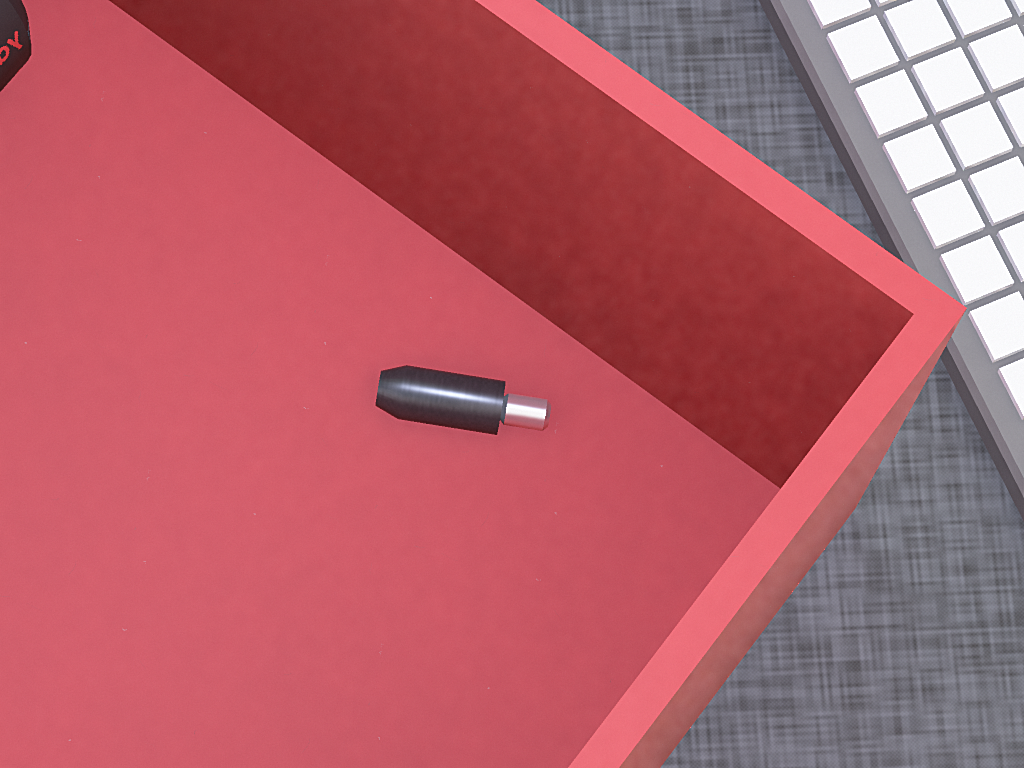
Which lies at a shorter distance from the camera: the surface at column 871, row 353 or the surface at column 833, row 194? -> The surface at column 871, row 353
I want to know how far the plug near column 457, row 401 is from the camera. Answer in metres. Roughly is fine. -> 1.06 m
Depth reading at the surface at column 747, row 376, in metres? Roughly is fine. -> 1.02 m
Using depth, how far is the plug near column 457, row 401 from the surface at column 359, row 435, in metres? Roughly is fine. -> 0.03 m
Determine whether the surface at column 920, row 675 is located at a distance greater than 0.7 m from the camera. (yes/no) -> Yes
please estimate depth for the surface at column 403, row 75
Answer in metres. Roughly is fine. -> 1.01 m
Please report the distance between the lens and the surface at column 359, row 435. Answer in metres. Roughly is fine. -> 1.07 m
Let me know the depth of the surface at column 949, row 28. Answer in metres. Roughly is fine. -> 1.11 m
